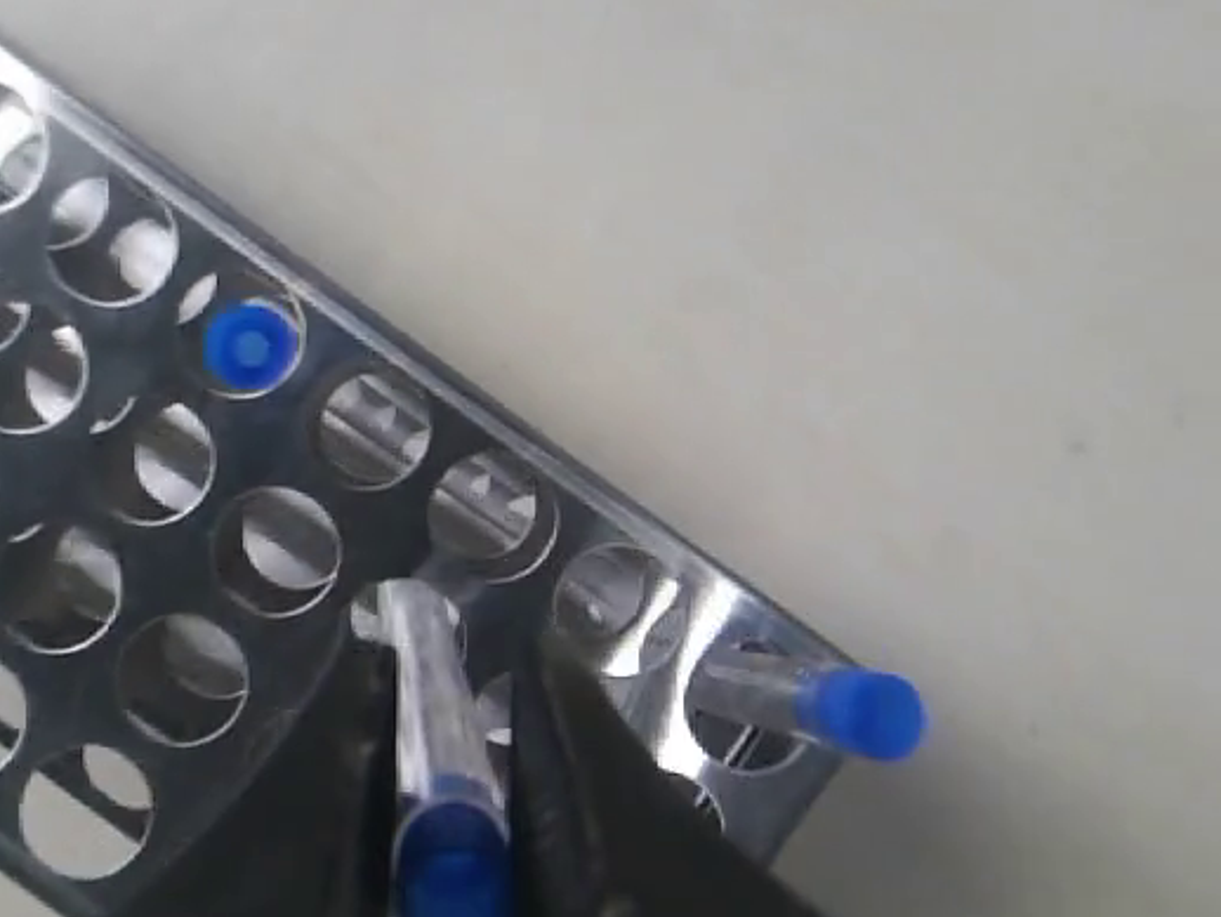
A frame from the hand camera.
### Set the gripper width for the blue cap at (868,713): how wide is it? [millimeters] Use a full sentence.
From the image, the width of the blue cap at (868,713) is estimated at 11 millimeters.

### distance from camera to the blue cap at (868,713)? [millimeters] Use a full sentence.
From the viewpoint of this photo, the blue cap at (868,713) is 156 millimeters away.

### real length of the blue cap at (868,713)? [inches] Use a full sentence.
Measured along its longest side, the blue cap at (868,713) is about 0.7 inches.

